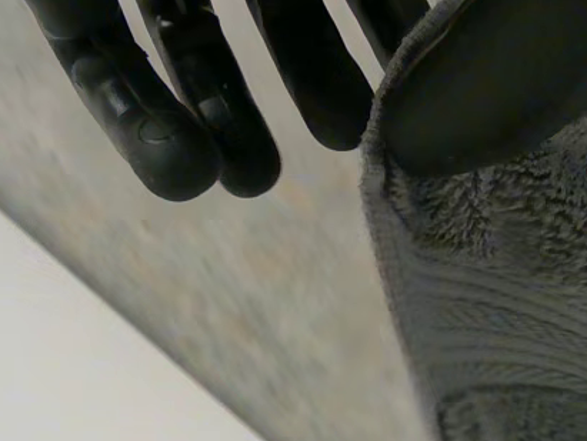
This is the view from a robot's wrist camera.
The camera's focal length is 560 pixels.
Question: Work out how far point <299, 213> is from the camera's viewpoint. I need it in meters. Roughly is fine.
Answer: It's about 0.70 m away.

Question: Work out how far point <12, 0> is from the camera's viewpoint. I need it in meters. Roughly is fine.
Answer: It's about 0.73 m away.

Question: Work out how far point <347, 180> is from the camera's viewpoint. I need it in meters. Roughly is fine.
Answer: It's about 0.68 m away.

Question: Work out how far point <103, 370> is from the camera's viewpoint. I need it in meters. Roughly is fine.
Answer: It's about 0.64 m away.

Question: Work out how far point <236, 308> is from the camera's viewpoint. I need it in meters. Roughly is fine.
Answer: It's about 0.72 m away.

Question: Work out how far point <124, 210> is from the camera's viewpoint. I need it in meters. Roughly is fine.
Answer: It's about 0.73 m away.

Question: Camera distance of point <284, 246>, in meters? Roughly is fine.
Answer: It's 0.70 m away.

